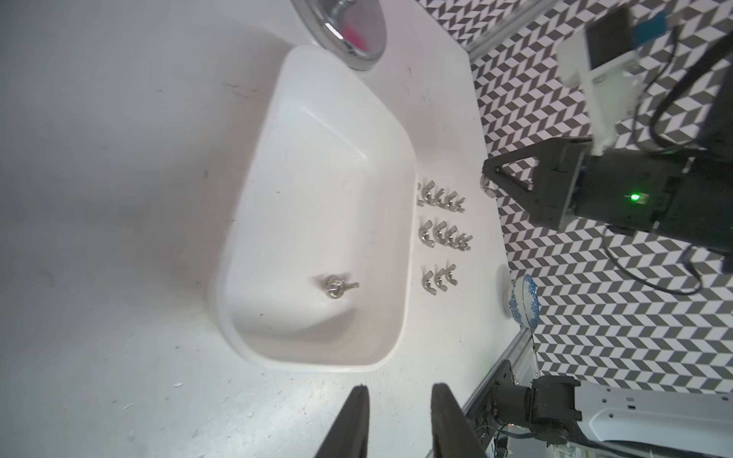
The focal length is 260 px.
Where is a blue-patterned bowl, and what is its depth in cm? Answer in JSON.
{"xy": [523, 304], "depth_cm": 53.7}
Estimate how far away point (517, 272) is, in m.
0.688
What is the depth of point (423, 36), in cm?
49.7
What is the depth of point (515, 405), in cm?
42.2
